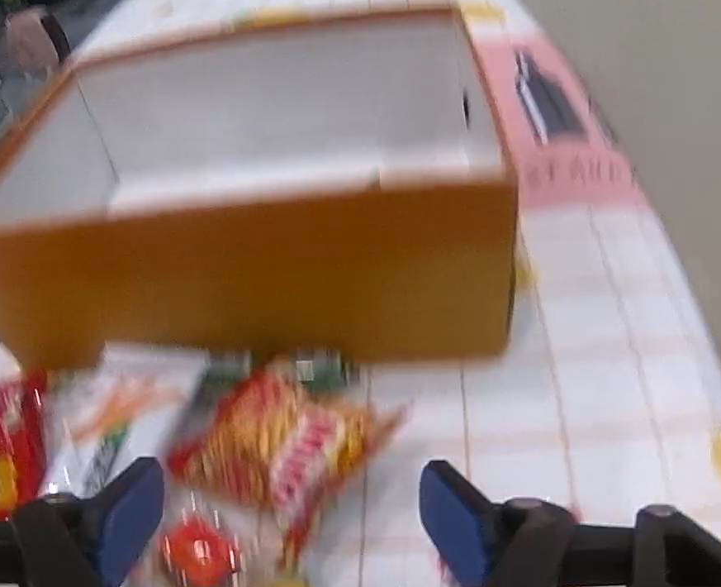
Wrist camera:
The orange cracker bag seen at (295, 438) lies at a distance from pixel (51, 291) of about 152 millimeters.
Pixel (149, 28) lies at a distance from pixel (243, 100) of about 468 millimeters.
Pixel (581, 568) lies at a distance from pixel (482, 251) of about 190 millimeters.
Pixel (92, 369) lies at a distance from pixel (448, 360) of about 204 millimeters.
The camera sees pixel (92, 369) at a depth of 339 millimeters.
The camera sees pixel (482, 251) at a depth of 264 millimeters.
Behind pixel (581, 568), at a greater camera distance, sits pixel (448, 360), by 233 millimeters.
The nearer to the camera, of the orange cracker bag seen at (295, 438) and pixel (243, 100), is the orange cracker bag seen at (295, 438).
